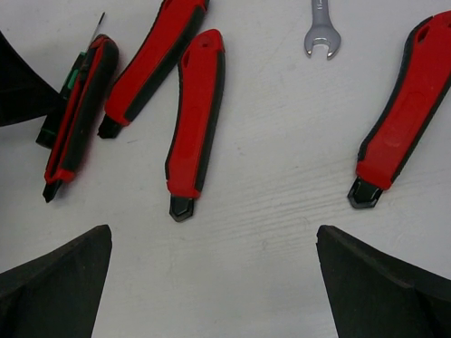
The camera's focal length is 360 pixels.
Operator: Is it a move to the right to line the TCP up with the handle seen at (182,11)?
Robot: No.
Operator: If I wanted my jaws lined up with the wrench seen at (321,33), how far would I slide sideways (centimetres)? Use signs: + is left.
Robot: -9.0
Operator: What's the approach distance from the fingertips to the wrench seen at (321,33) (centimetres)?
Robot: 20.1
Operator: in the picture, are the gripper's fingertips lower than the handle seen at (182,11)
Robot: Yes.
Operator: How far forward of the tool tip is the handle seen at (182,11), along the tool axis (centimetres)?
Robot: 23.3
